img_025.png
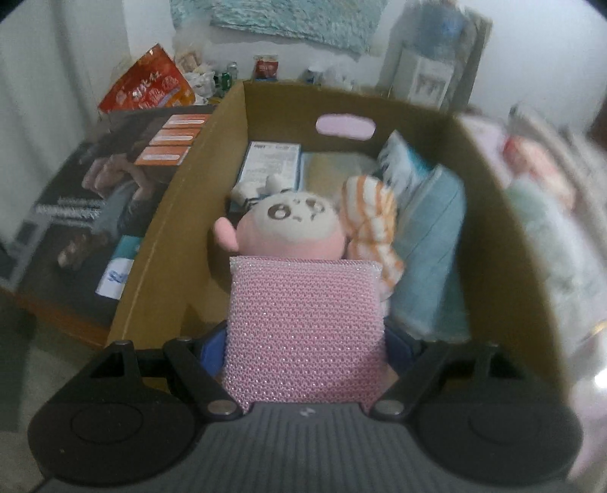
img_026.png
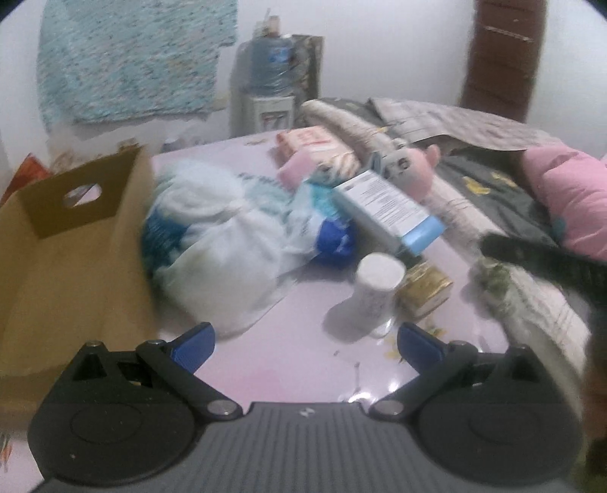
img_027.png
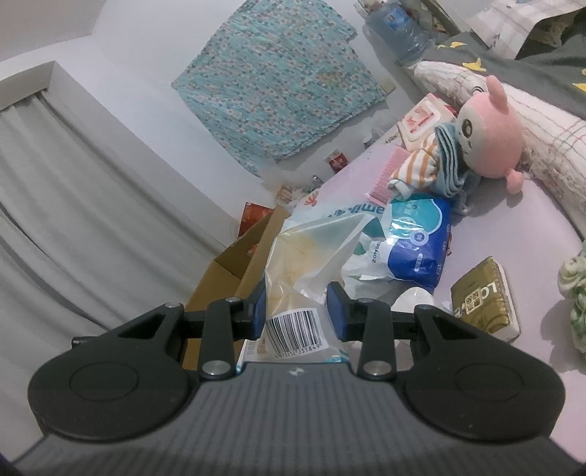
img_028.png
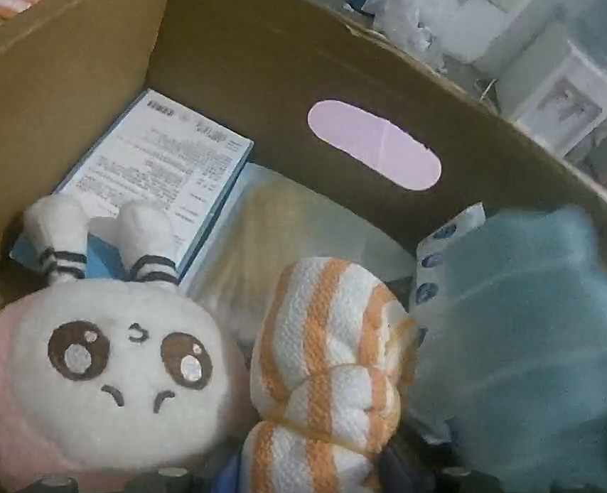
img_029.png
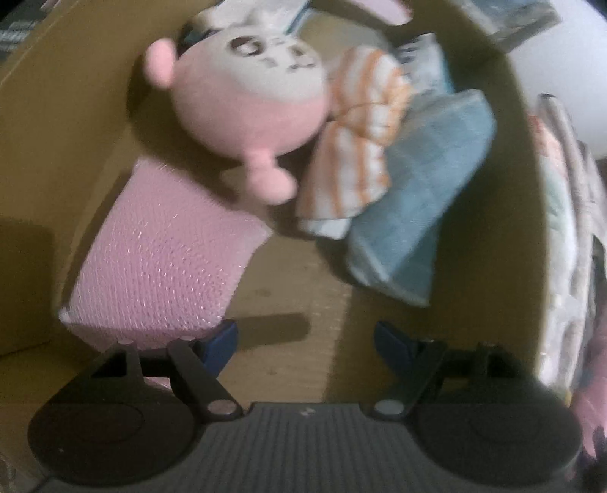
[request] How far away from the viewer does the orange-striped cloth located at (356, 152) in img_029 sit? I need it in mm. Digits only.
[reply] 155
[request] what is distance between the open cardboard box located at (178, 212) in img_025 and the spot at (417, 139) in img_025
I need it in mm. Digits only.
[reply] 326
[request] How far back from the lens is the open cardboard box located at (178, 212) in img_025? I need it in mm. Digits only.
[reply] 191
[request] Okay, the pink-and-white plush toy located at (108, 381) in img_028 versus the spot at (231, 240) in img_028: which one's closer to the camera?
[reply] pink-and-white plush toy located at (108, 381) in img_028
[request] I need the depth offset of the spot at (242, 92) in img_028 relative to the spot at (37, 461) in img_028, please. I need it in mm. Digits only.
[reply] 159
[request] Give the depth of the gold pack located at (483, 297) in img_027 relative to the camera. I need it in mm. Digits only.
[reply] 175
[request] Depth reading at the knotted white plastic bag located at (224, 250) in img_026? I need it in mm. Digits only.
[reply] 263
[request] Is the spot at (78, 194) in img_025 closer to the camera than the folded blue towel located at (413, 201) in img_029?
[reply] nope
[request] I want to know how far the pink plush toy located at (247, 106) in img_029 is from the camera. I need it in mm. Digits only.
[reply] 125
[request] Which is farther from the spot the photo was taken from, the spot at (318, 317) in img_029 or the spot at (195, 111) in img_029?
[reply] spot at (318, 317) in img_029
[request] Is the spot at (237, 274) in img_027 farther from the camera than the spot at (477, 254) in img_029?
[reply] yep
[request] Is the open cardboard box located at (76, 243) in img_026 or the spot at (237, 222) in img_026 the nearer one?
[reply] spot at (237, 222) in img_026
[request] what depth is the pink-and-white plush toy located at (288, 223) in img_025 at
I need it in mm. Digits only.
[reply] 228
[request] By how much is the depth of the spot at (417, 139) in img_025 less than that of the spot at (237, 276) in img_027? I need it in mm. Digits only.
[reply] 391
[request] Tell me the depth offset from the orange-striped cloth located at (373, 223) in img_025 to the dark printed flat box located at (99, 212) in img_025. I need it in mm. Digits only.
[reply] 138
